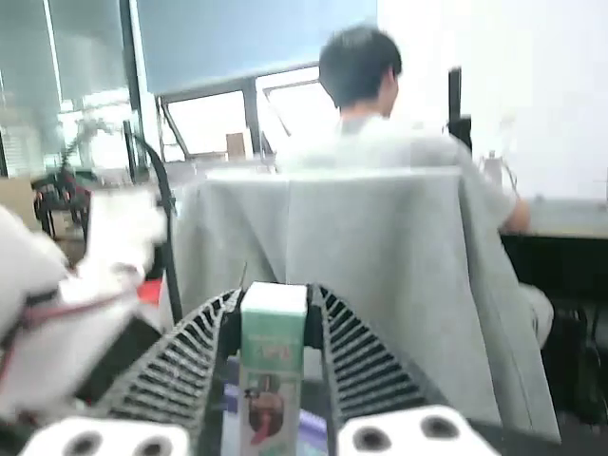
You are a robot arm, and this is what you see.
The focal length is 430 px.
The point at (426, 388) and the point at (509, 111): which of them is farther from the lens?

I'd go with the point at (509, 111).

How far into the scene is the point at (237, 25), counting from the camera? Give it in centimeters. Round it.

Approximately 269 cm.

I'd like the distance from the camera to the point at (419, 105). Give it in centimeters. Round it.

207 cm or so.

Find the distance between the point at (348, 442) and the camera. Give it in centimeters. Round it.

7 cm from the camera.

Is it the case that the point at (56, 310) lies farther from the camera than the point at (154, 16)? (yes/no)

no

